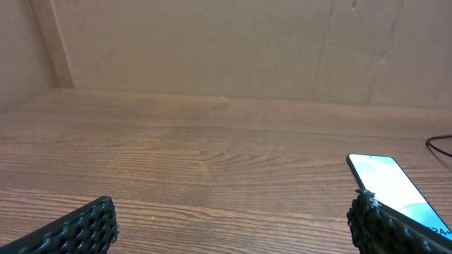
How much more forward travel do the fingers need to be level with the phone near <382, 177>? About 20.4 cm
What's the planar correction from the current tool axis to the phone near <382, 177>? Right: 23.4 cm / down: 14.6 cm
